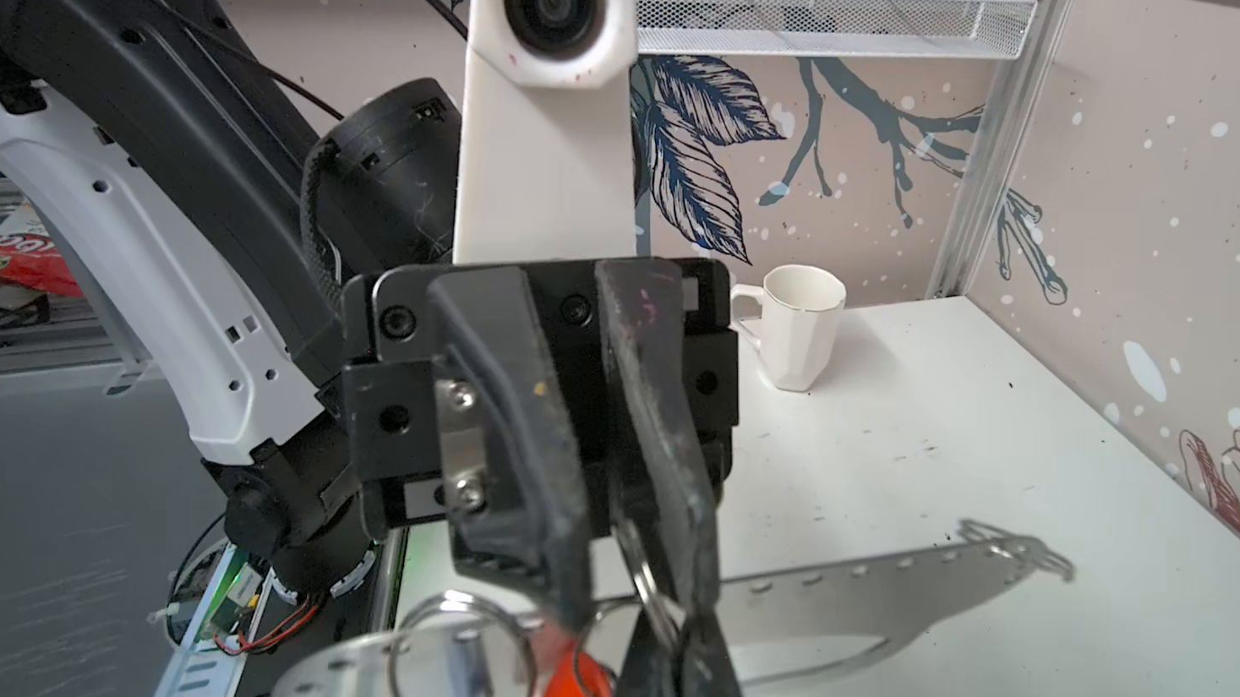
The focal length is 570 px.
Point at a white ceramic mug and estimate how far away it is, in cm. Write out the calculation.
Position in the image: (800, 295)
Edges: (766, 375), (797, 265)
Apparent size = sqrt((797 - 766)^2 + (375 - 265)^2) = 114 px
Real size: about 11.6 cm
Distance from the camera = focal length * real size / apparent size = 570 * 11.6 / 114 = 58.0 cm
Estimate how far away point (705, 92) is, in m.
0.650
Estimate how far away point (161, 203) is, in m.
0.282
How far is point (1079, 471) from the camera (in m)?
0.555
